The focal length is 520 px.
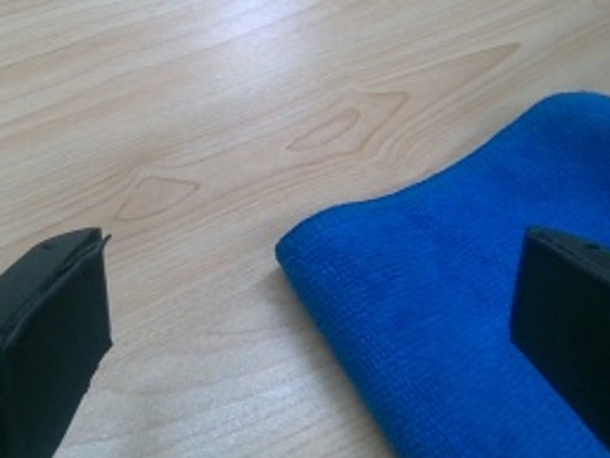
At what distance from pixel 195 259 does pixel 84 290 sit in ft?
0.276

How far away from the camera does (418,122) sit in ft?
0.706

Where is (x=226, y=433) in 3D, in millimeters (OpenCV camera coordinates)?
(-22, 56, 140)

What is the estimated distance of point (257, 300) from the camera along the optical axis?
0.531 ft

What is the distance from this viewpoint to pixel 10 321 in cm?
6.2

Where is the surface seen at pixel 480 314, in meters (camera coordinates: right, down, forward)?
(0.053, 0.026, 0.163)

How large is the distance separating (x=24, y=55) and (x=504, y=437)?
218 mm

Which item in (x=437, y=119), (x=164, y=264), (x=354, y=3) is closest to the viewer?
(x=164, y=264)

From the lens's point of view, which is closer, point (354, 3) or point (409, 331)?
point (409, 331)

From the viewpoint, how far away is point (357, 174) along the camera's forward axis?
0.641ft

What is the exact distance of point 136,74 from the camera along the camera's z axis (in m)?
0.204

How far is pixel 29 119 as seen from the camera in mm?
184

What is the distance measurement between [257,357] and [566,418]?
0.089 meters

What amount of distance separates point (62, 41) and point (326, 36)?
0.115 meters

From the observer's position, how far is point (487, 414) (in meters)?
0.146

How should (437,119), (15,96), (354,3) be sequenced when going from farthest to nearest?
(354,3)
(437,119)
(15,96)

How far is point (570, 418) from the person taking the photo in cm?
15.3

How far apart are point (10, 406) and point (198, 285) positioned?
100 mm

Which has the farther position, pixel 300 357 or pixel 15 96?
pixel 15 96

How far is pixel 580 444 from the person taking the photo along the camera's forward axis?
15.0cm

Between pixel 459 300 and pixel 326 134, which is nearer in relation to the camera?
pixel 459 300

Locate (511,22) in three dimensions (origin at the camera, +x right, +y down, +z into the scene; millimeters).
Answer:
(101, -102, 262)
